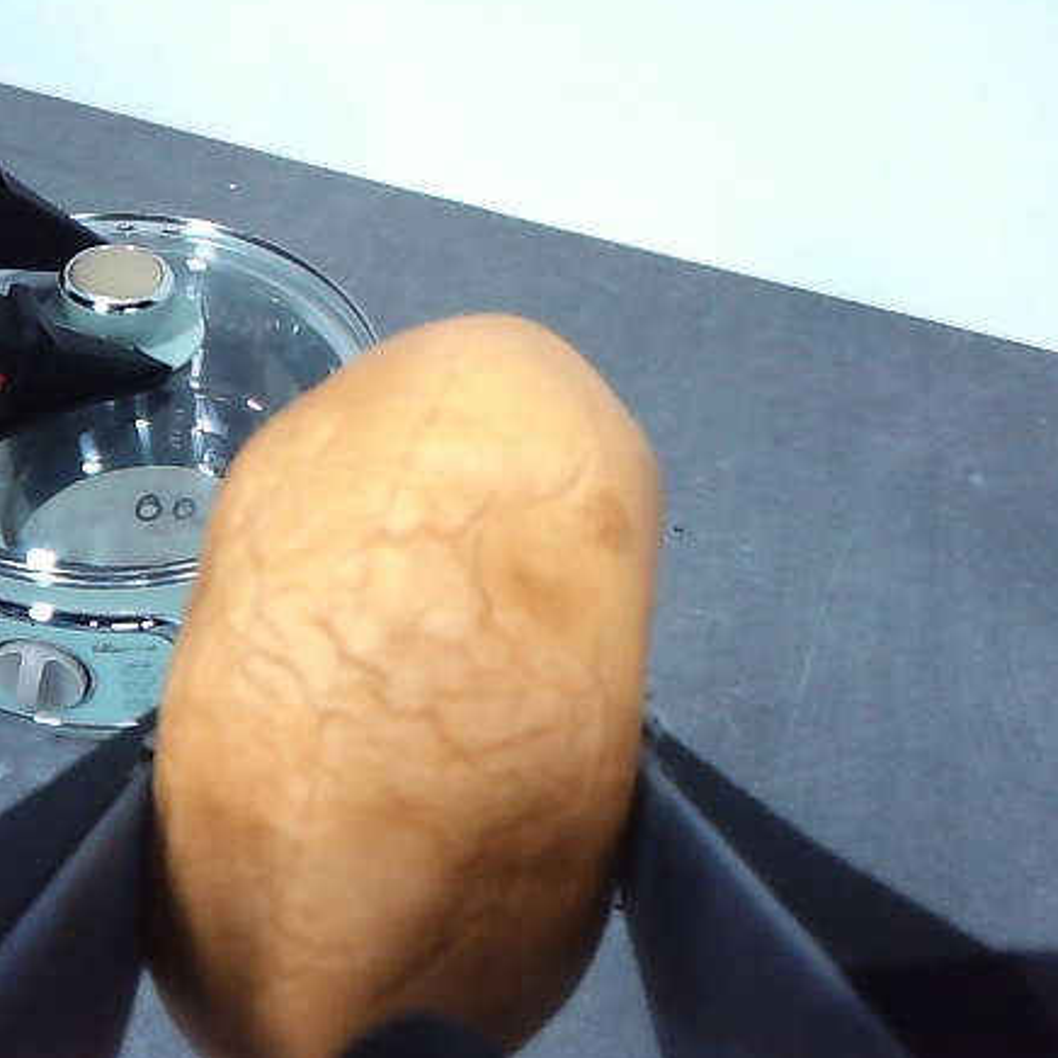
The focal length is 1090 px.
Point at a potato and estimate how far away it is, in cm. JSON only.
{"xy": [411, 702], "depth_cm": 9.4}
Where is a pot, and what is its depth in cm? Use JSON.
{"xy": [74, 605], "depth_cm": 42.1}
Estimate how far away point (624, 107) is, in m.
0.781
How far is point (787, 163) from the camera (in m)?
0.778
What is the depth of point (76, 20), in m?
0.847
